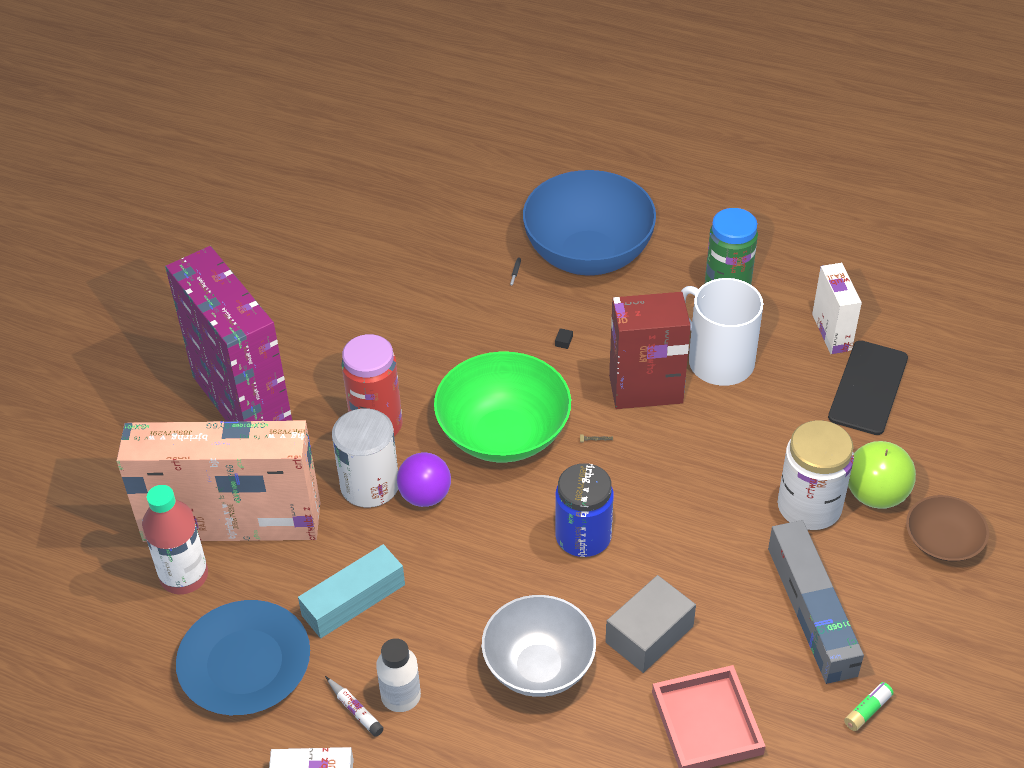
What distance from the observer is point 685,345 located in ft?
6.543

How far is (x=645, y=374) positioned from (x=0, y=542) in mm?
826

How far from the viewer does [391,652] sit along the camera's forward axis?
172.8 centimetres

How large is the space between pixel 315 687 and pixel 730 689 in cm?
46.9

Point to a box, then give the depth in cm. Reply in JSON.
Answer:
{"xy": [815, 602], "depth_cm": 181.5}

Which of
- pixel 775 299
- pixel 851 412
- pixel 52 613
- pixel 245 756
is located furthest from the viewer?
pixel 775 299

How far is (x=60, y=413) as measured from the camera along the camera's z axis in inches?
82.18

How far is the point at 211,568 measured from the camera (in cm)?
191.9

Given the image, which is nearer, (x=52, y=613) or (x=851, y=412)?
(x=52, y=613)

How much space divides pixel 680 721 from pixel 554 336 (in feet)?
1.985

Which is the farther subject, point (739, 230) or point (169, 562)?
point (739, 230)

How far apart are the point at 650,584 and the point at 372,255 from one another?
70.3 centimetres

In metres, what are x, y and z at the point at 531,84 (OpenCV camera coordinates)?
(0.031, -0.475, 2.527)

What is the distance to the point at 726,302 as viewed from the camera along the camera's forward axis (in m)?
2.102

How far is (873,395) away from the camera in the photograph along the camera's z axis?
2.071 metres

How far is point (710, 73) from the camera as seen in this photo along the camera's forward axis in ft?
8.325

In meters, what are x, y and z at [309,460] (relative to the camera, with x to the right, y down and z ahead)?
(-0.240, 0.091, 1.889)

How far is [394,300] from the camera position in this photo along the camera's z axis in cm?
221.4
